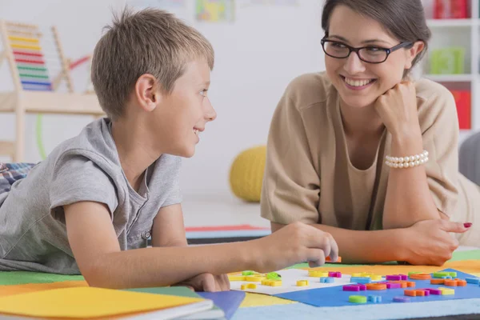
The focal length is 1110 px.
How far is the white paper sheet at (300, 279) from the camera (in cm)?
149.8
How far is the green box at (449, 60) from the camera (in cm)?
474.2
